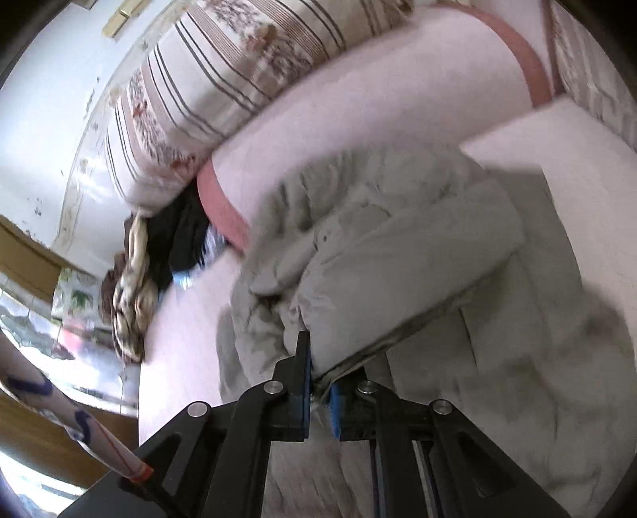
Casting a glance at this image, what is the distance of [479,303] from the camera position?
0.197 meters

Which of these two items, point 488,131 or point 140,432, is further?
point 140,432

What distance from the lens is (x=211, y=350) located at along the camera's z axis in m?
0.467

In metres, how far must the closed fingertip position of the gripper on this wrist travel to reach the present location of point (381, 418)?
0.074

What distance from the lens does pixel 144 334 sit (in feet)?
2.220

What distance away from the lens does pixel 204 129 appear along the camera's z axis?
371 millimetres

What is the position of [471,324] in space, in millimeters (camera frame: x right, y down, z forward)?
(148, 48, 195)

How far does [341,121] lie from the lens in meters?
0.340

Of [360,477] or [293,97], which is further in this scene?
[293,97]

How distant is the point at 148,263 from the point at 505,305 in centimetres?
83.1

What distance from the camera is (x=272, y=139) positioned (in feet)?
1.238

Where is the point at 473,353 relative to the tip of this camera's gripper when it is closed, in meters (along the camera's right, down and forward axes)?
(0.144, 0.037, 0.052)

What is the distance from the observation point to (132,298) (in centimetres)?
60.7

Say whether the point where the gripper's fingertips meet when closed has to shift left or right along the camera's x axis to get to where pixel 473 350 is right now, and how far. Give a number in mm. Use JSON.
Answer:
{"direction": "right", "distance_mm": 144}

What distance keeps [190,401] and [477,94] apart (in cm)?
81.8

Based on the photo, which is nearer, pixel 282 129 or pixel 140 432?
pixel 282 129

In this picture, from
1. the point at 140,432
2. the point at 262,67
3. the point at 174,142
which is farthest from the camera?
the point at 140,432

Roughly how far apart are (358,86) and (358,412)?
16.66 inches

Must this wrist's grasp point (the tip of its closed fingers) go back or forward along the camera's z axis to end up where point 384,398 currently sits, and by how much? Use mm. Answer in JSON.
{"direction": "back", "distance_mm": 63}

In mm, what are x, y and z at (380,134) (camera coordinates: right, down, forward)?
(107, -227, 343)

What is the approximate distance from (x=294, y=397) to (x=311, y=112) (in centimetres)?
41.0

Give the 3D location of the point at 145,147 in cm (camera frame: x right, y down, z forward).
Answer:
(-37.2, -27.6, 38.4)

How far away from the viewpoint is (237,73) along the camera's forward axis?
0.289 m

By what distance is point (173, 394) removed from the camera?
0.468 m

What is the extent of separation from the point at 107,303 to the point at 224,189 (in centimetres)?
75.7

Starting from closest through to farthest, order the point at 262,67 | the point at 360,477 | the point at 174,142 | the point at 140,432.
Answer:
the point at 360,477
the point at 262,67
the point at 174,142
the point at 140,432

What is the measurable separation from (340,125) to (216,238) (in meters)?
0.381
